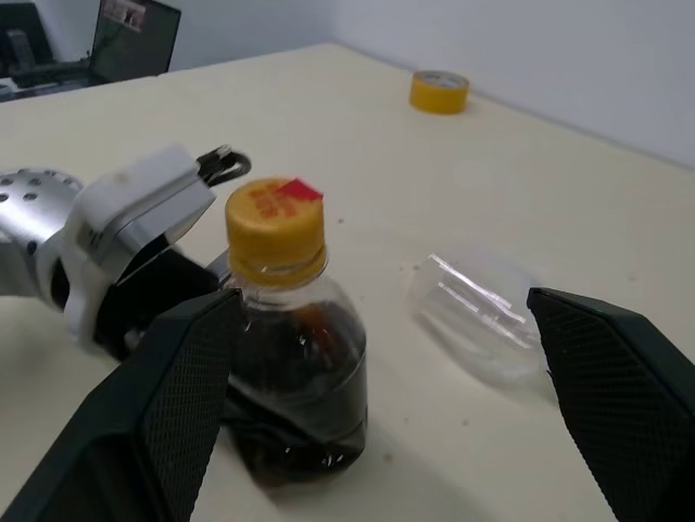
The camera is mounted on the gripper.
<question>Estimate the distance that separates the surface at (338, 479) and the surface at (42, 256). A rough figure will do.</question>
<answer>Approx. 7 in</answer>
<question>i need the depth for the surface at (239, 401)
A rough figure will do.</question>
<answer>Approx. 6 in</answer>
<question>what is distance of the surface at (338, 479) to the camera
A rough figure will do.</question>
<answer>Approx. 9 in</answer>
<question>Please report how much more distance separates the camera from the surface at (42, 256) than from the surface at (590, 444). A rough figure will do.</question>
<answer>Approx. 5 in</answer>
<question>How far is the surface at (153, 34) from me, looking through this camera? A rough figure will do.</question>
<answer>Approx. 34 in</answer>
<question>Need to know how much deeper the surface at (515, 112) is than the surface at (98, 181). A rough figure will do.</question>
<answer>Approx. 21 in</answer>
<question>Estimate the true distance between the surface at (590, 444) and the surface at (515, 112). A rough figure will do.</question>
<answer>Approx. 27 in</answer>
